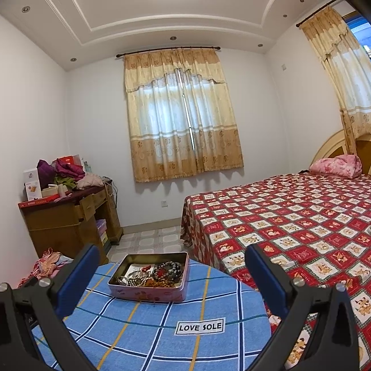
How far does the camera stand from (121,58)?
198.0cm

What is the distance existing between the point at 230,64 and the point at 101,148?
2319 mm

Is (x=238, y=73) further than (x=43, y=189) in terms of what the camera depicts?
Yes

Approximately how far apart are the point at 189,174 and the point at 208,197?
980mm

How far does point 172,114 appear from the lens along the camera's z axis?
2.162 metres

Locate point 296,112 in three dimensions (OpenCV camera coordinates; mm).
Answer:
(1705, -1117, 2087)

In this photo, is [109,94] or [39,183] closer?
[39,183]

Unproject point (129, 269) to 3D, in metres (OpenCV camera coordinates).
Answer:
(-0.167, 0.258, 0.472)

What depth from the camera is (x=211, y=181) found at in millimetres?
2401

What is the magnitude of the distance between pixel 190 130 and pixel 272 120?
4.397 ft

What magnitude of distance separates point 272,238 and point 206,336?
16.65 inches

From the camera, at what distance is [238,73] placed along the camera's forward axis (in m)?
2.241

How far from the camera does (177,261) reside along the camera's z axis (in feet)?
1.581

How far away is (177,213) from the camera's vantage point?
239.5 cm

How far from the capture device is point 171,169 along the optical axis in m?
2.239

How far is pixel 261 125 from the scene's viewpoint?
2.365m

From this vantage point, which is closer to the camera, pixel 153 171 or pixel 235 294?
pixel 235 294
